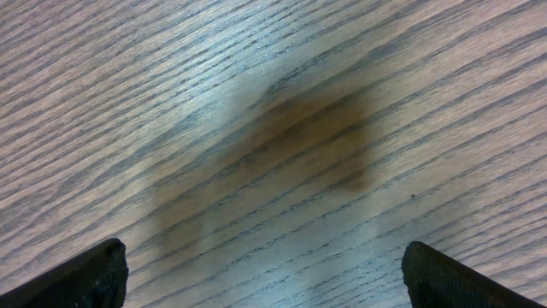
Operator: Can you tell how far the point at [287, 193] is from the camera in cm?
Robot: The camera is 12.4 centimeters from the point at [287, 193].
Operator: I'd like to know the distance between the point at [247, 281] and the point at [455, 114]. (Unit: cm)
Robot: Estimated: 12.0 centimeters.
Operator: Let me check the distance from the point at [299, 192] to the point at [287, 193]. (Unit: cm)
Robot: approx 0.5 centimeters
